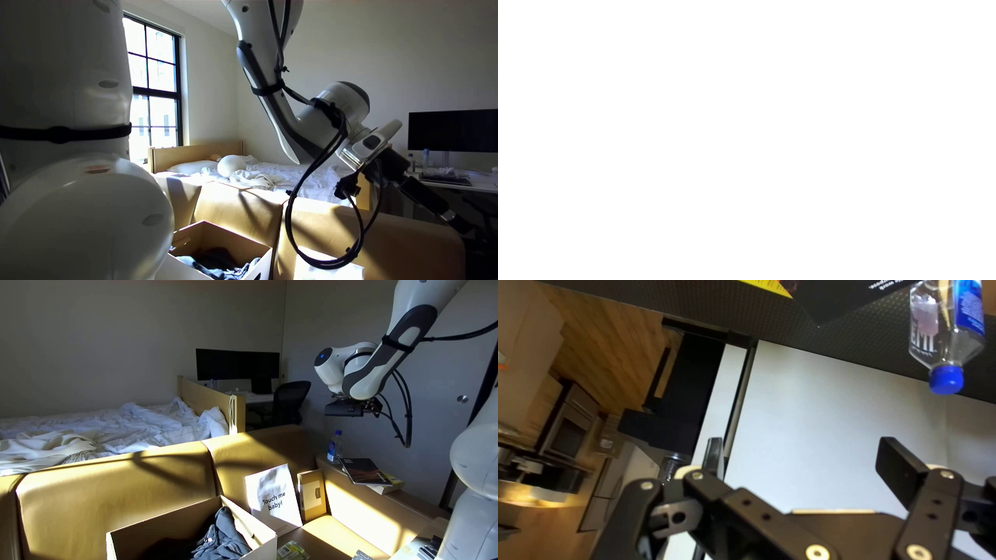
Calculate the distance from the brown book located at (828, 299) to the armrest located at (692, 299).
=> 1.18m
Calculate the distance from the spot at pixel (838, 502) to the spot at pixel (604, 462).
=> 3.91m
Calculate the distance from the spot at pixel (764, 424) to the spot at pixel (888, 453).
=> 1.37m
Calculate the distance from the spot at pixel (605, 433) to the spot at pixel (558, 411).
=> 1.13m
Which is farther from the spot the photo was taken from, the spot at pixel (558, 411) or the spot at pixel (838, 502)?
=> the spot at pixel (558, 411)
